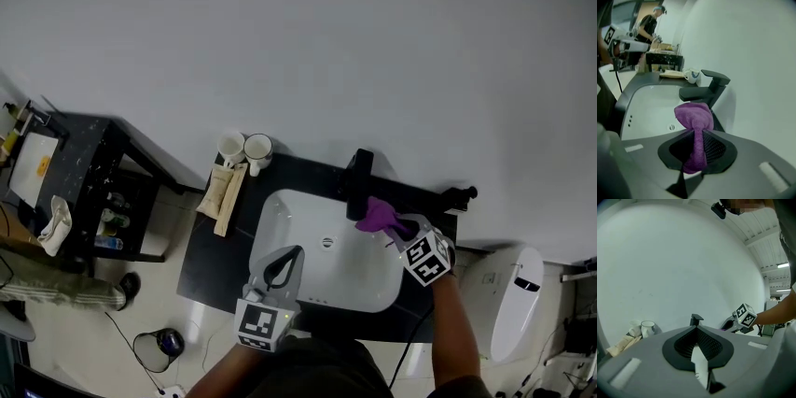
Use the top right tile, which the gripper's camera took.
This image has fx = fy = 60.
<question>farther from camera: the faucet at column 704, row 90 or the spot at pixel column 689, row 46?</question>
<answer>spot at pixel column 689, row 46</answer>
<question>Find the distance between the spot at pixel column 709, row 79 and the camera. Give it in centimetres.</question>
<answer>31.3</answer>
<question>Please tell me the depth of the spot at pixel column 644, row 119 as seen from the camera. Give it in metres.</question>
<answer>0.284</answer>
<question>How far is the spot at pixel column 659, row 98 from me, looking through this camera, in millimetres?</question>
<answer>360</answer>
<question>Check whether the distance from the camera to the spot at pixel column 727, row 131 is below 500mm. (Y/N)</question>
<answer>Y</answer>
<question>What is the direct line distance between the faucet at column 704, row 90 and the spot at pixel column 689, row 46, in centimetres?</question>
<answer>71.7</answer>
